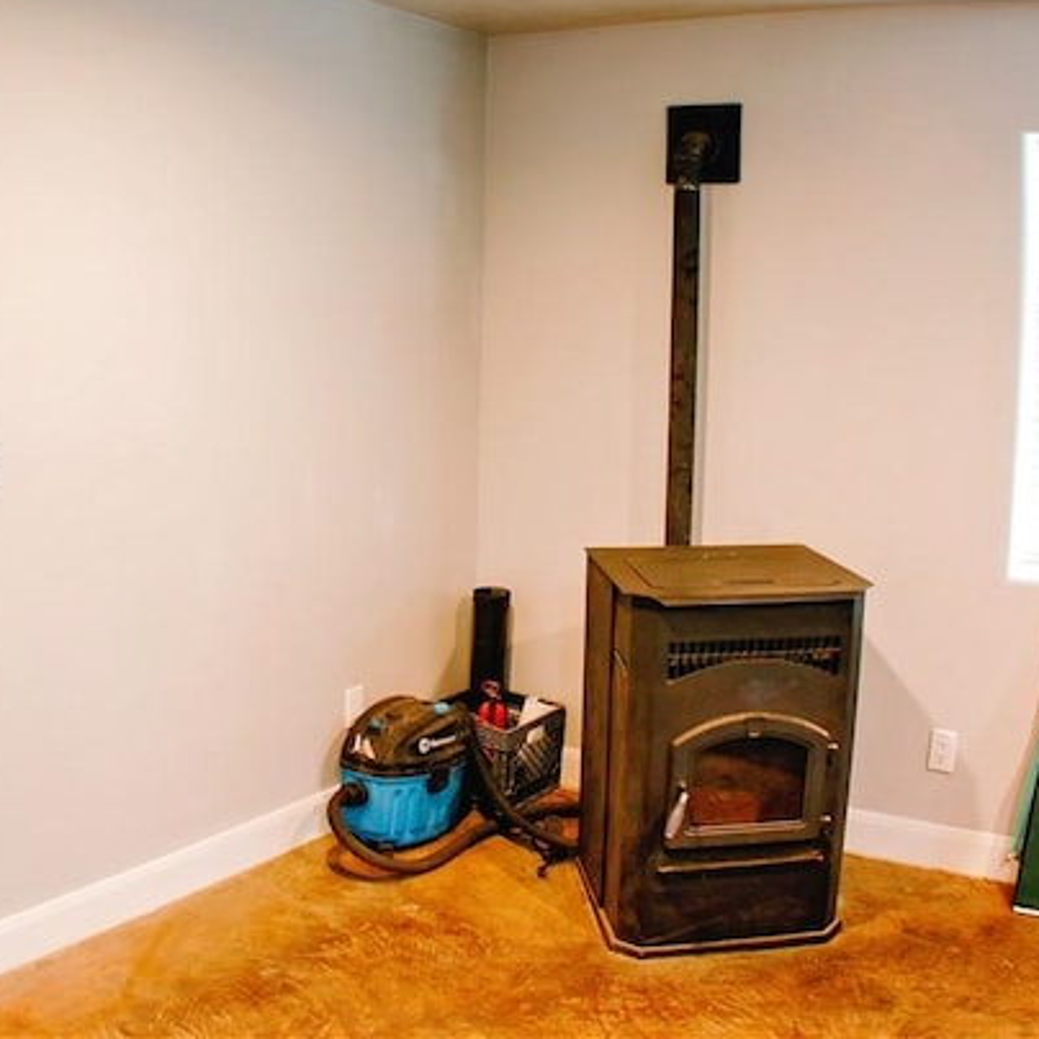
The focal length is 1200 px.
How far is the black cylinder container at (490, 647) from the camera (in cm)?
357.0
